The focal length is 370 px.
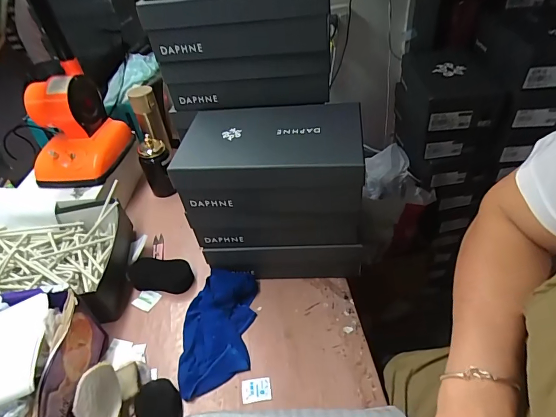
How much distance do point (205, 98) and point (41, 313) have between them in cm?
44.3

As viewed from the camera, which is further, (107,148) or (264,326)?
(107,148)

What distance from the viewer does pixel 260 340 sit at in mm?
655

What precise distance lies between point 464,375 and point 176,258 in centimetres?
60.1

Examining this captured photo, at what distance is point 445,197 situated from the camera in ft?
3.606

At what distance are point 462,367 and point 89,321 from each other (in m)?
0.575

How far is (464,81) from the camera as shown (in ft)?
3.190

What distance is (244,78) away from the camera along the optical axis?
2.112 feet

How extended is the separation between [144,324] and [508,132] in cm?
100.1

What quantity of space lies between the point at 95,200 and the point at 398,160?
774 millimetres

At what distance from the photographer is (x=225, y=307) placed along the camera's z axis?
690mm

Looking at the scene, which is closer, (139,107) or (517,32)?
(139,107)

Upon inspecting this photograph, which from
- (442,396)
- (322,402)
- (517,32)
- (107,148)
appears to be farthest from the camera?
(517,32)

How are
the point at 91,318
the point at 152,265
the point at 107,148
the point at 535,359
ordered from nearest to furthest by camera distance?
the point at 535,359 < the point at 91,318 < the point at 152,265 < the point at 107,148

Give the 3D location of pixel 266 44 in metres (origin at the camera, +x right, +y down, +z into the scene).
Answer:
(-0.018, -0.264, 0.595)

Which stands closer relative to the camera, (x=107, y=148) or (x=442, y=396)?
(x=442, y=396)

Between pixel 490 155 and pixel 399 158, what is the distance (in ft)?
0.841

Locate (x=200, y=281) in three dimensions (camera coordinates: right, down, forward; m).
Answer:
(-0.162, 0.152, 0.766)

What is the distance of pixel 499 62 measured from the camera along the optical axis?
1002mm

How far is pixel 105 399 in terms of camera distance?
54.0 cm

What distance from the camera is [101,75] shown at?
3.614 feet

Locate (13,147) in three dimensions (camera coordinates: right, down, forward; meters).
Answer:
(-0.789, -0.183, 1.101)

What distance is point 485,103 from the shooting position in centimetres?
92.2
